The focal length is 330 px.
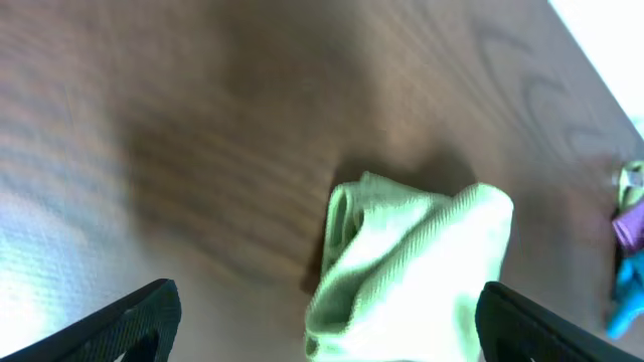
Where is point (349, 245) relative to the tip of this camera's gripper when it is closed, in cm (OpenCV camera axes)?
(1.4, 0.1, 8.2)

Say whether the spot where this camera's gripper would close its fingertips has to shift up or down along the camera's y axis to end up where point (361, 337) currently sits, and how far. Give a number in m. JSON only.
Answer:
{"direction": "down", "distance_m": 0.049}

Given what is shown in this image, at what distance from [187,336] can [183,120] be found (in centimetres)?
11.3

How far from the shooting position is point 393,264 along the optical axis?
179 millimetres

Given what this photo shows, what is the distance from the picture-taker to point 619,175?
483 mm

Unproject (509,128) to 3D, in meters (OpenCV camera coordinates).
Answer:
(0.182, -0.053, 0.319)

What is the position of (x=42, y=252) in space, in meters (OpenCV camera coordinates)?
(-0.120, 0.030, 0.137)

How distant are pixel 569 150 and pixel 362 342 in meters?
0.370

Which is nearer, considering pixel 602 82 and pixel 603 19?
pixel 603 19

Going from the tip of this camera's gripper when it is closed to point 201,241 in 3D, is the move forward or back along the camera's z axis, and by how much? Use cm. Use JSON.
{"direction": "forward", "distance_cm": 7.7}

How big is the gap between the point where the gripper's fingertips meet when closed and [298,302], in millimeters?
119

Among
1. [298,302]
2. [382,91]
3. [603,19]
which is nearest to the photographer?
[298,302]

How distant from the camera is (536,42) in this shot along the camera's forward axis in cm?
33.6

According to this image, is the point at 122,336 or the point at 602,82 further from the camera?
the point at 602,82

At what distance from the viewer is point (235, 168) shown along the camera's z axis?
17.9cm

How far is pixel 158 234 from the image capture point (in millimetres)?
161

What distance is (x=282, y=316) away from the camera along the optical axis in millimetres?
201

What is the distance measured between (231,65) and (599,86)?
1.590 feet

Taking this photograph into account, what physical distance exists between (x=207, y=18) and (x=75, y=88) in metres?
0.070

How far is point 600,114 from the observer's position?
432 millimetres

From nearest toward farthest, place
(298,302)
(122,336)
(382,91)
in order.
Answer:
(122,336) < (298,302) < (382,91)

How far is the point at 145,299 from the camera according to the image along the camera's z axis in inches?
3.12

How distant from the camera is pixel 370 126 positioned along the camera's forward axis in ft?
0.746

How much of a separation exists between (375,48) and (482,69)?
0.410 feet

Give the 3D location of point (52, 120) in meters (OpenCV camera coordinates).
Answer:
(-0.115, -0.026, 0.136)

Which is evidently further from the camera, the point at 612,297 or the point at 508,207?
the point at 612,297

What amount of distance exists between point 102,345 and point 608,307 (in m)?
0.658
